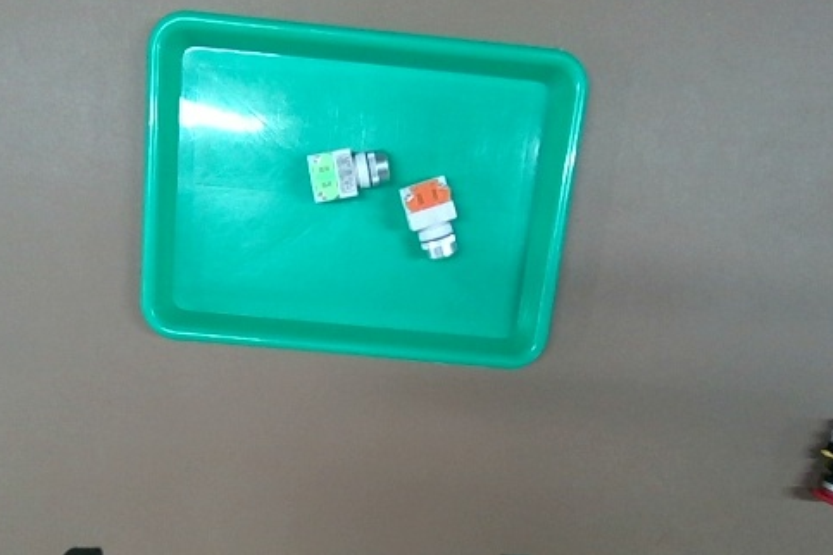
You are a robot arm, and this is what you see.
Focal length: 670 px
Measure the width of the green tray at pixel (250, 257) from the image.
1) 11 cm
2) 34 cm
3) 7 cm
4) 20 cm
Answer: 2
